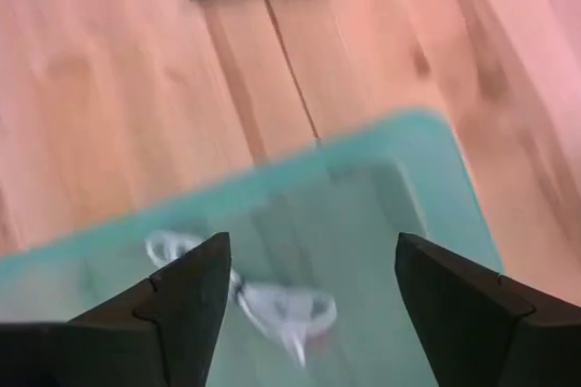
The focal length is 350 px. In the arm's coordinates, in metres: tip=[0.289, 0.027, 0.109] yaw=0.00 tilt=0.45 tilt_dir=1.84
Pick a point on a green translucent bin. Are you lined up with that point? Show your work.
Green translucent bin: pixel (313, 213)
Where the gripper would land: (326, 233)
Gap right in the image ≈ -0.008 m
Gap up in the image ≈ 0.013 m
Image right, in the arm's axes = (cos(yaw), sin(yaw)) = (cos(0.00), sin(0.00)) = (1.000, 0.000)
Image up, in the arm's axes = (-sin(yaw), cos(yaw)) = (0.000, 1.000)
Move = gap right × image right + gap up × image up = -0.008 × (1.000, 0.000) + 0.013 × (0.000, 1.000) = (-0.008, 0.013) m
Target = tip + move = (0.289, 0.027) + (-0.008, 0.013) = (0.281, 0.040) m
Length of the move = √((-0.008)² + 0.013²) = 0.015 m
Lined up (within 0.02 m)? 0.015 < 0.02, so yes
